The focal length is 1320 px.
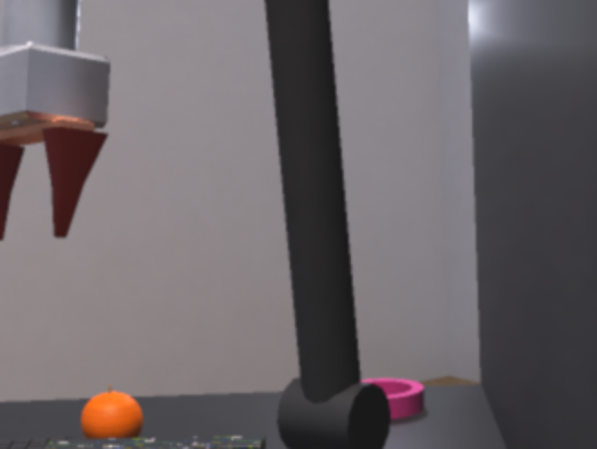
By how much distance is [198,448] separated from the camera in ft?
3.48

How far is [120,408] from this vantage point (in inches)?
54.39

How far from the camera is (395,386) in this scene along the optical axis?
156.2 cm

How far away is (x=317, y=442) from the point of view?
0.99 meters

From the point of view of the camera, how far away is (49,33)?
0.74 m

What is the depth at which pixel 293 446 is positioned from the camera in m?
1.01

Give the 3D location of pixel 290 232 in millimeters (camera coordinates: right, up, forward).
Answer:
(-6, -6, 975)

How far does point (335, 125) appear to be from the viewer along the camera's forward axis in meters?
0.96

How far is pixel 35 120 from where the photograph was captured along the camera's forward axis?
28.56 inches

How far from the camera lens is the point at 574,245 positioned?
32.99 inches
